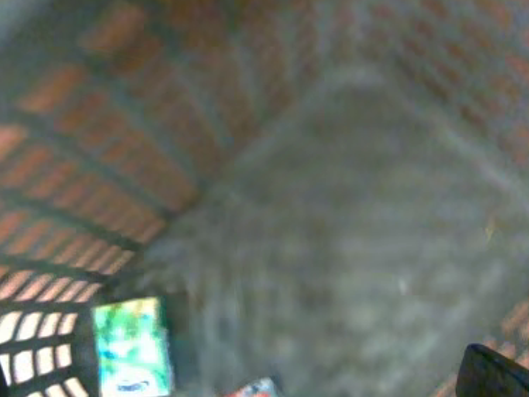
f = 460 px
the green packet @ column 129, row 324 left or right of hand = left
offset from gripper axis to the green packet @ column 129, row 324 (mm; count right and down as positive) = -80, 155
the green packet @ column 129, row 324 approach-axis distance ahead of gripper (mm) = 202
